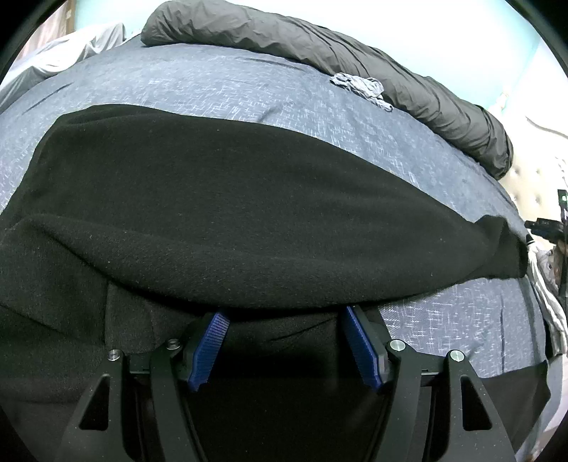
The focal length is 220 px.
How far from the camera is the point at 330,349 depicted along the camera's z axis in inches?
4.19

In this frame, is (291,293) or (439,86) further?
(439,86)

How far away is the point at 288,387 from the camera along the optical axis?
0.09 meters

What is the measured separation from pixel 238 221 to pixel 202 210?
2.2 cm

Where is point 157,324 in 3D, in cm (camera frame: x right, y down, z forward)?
(-6.3, 4.2, 8.8)

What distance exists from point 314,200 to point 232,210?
56mm

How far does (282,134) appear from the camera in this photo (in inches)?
6.23

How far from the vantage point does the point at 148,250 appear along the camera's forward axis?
85 millimetres

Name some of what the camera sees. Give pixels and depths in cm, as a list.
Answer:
- black garment (213, 212): 11.6 cm
- bed (220, 84): 27.1 cm

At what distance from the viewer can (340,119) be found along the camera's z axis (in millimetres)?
318

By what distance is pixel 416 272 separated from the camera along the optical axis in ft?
0.45

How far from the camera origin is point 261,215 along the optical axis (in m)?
0.12

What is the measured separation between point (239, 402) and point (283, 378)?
2.5cm

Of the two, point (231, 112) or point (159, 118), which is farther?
point (231, 112)

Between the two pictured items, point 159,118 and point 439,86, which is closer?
point 159,118

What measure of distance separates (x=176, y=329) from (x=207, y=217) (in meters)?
0.06

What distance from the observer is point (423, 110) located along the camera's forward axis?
0.58 meters

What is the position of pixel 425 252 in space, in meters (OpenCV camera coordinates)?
(0.119, 0.010, 0.154)
